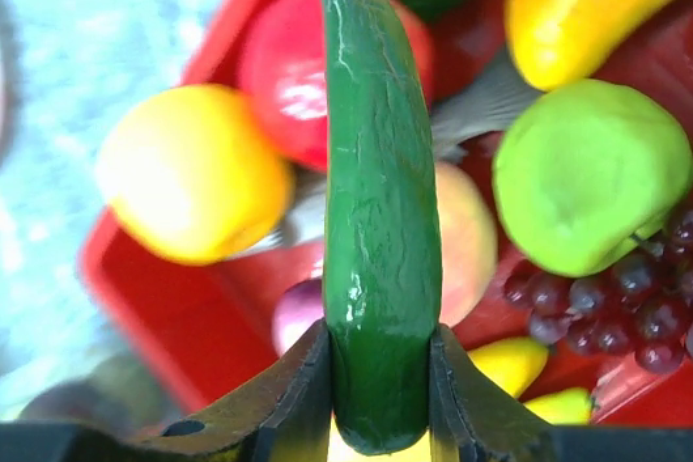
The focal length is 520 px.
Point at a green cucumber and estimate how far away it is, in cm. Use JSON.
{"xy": [382, 271], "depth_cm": 12.3}
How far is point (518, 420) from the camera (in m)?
0.079
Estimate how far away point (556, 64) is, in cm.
21.5
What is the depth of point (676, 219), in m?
0.202
